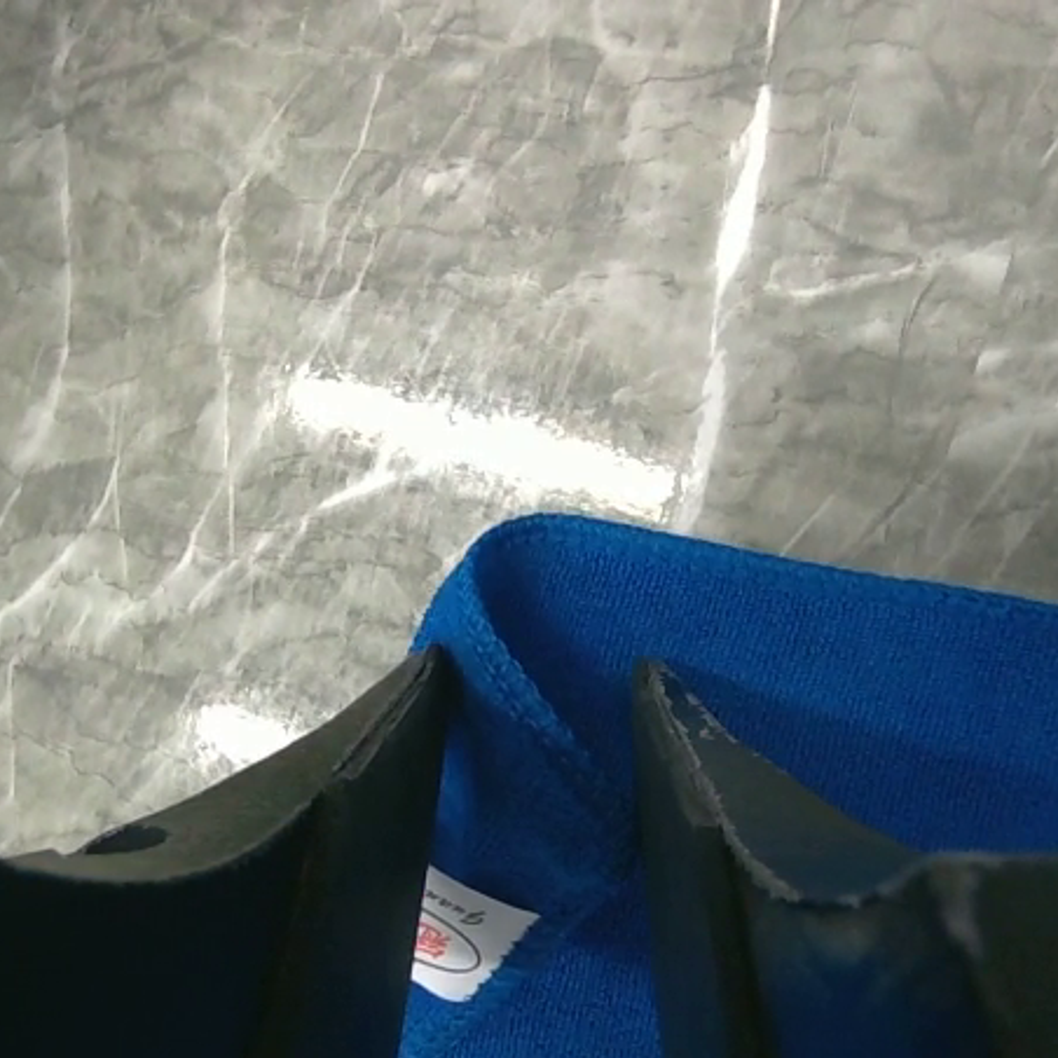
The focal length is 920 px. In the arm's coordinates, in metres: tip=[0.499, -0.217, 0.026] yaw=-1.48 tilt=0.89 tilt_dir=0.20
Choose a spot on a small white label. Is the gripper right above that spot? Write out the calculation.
Small white label: at (469, 930)
Going straight down, the gripper lands at: (536, 676)
Gap right in the picture ≈ -0.012 m
Gap up in the picture ≈ -0.043 m
Picture right, in the arm's axes = (cos(yaw), sin(yaw)) = (cos(-1.48), sin(-1.48)) = (0.091, -0.996)
Picture up, in the arm's axes = (-sin(yaw), cos(yaw)) = (0.996, 0.091)
Move = gap right × picture right + gap up × picture up = -0.012 × (0.091, -0.996) + (-0.043) × (0.996, 0.091) = (-0.044, 0.008) m
Goal = tip + move = (0.499, -0.217) + (-0.044, 0.008) = (0.455, -0.209) m
Distance to move = √((-0.044)² + 0.008²) = 0.045 m
Lined up (within 0.02 m)? 0.045 ≥ 0.02, so no
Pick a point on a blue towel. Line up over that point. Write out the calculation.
Blue towel: at (963, 719)
Going straight down, the gripper lands at: (536, 676)
Gap right in the picture ≈ 0.067 m
Gap up in the picture ≈ -0.005 m
Picture right, in the arm's axes = (cos(yaw), sin(yaw)) = (cos(-1.48), sin(-1.48)) = (0.091, -0.996)
Picture up, in the arm's axes = (-sin(yaw), cos(yaw)) = (0.996, 0.091)
Move = gap right × picture right + gap up × picture up = 0.067 × (0.091, -0.996) + (-0.005) × (0.996, 0.091) = (0.001, -0.067) m
Goal = tip + move = (0.499, -0.217) + (0.001, -0.067) = (0.500, -0.284) m
Distance to move = √(0.001² + (-0.067)²) = 0.067 m
Lined up before moving (within 0.02 m)? 0.067 ≥ 0.02, so no
